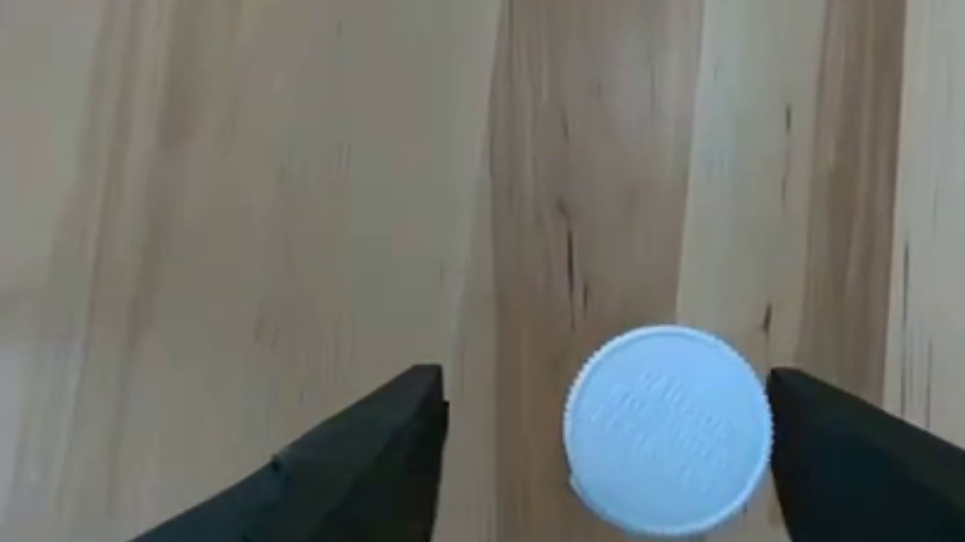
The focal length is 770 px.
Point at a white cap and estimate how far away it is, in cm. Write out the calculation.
Position in the image: (668, 408)
Endpoints: (668, 327), (668, 536)
Size in the image = 536 - 327 = 209 px
Physical size ~ 2.5 cm
Distance from the camera = focal length * physical size / size in the image = 770 * 2.5 / 209 = 9.2 cm
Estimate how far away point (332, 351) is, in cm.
15.4
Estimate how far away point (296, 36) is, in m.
0.16
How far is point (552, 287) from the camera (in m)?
0.16
